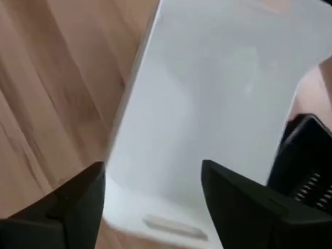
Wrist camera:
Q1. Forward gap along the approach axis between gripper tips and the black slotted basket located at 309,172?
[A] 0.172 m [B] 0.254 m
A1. A

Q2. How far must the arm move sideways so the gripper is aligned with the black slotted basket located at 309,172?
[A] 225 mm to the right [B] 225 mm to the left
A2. A

